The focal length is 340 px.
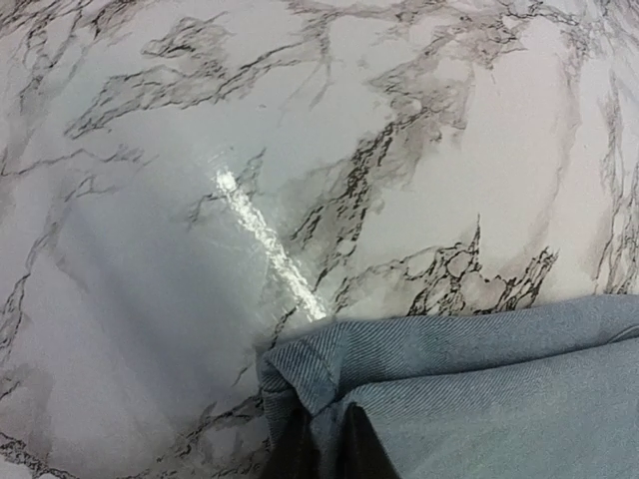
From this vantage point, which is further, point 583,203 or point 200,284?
point 583,203

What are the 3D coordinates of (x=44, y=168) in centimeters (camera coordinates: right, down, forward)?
(-10.0, -2.8, 8.9)

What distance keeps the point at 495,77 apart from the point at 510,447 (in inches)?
7.21

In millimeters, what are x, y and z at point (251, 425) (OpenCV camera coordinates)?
(-26, 62, 104)

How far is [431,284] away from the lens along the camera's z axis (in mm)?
124

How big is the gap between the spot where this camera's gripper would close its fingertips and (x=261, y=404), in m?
0.03

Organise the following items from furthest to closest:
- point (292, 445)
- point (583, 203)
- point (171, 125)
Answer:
point (583, 203), point (171, 125), point (292, 445)

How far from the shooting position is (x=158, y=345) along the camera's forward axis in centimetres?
9.8

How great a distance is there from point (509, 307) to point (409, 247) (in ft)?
0.20

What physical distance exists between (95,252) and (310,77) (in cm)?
9.8

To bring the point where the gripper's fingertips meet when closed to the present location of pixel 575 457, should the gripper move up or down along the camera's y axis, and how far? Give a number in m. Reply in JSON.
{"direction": "down", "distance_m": 0.076}

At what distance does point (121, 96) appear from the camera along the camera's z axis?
3.83 inches

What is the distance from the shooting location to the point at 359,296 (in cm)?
11.6

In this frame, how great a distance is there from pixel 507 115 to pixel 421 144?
0.06m

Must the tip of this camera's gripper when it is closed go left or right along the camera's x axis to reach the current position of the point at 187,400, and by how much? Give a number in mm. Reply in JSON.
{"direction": "left", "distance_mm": 48}

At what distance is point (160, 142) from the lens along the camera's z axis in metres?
0.10

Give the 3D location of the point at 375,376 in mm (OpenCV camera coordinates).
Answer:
(18, 47, 114)

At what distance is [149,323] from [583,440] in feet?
0.78

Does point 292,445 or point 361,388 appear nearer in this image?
point 292,445

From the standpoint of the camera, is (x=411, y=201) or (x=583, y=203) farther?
(x=583, y=203)

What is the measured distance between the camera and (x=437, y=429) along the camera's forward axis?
11.4cm

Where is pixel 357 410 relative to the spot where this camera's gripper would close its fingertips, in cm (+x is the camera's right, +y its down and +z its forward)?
(0.8, -0.8, -0.8)

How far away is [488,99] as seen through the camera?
138 millimetres

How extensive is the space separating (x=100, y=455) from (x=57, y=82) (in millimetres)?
141

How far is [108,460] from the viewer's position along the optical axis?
8.9 cm

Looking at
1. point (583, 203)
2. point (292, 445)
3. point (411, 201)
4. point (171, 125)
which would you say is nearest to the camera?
point (292, 445)

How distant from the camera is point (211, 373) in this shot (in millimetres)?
102
